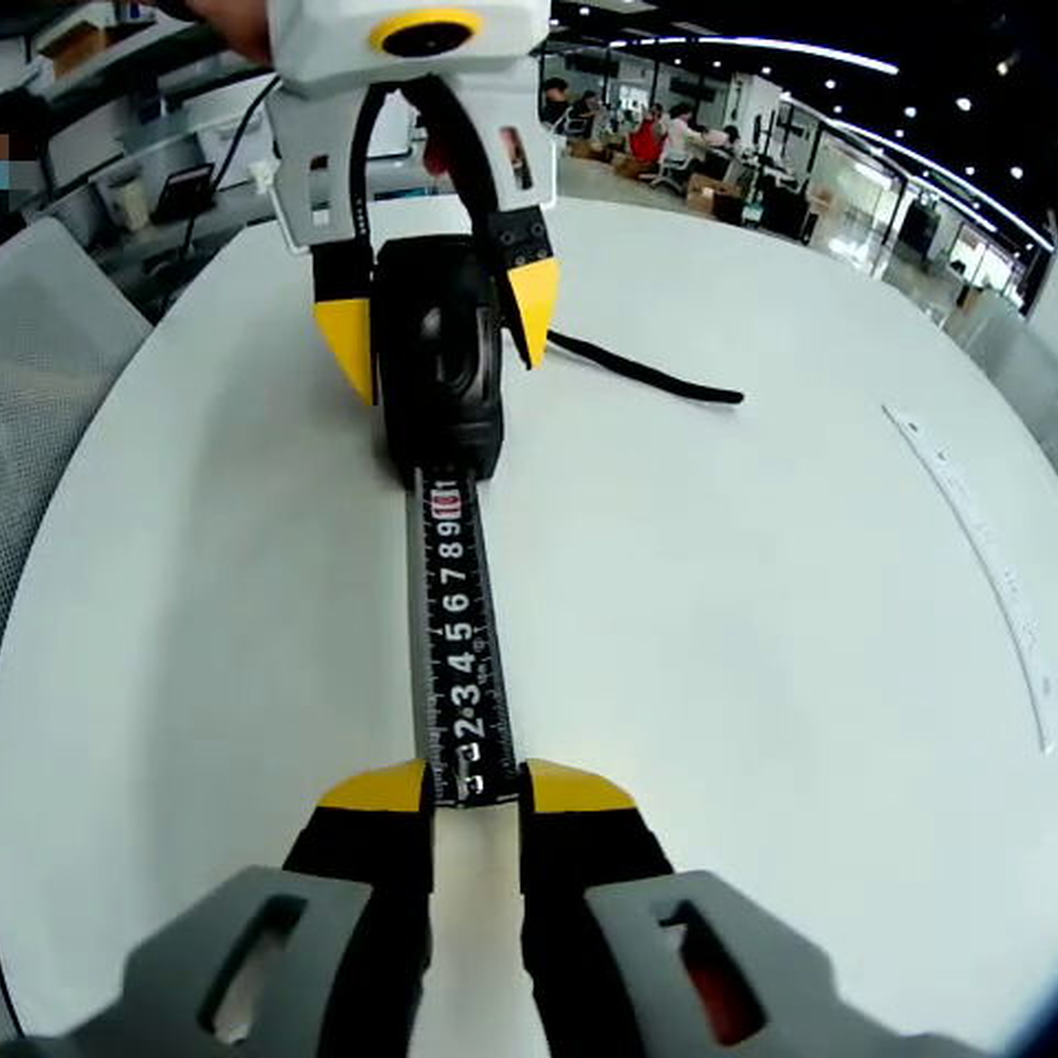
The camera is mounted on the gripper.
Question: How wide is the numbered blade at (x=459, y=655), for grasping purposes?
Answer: About 0.024 meters.

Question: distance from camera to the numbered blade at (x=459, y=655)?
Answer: Maybe 0.131 meters.

